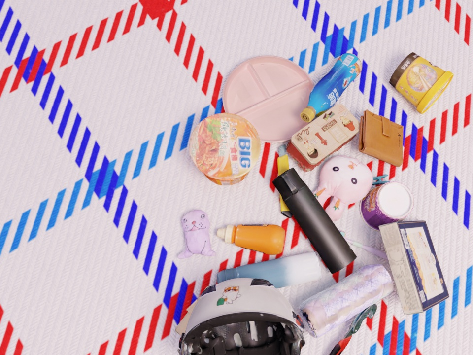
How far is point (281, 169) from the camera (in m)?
1.046
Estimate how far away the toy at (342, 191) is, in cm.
104.4
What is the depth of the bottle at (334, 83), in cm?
108.0
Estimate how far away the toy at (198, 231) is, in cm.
98.9
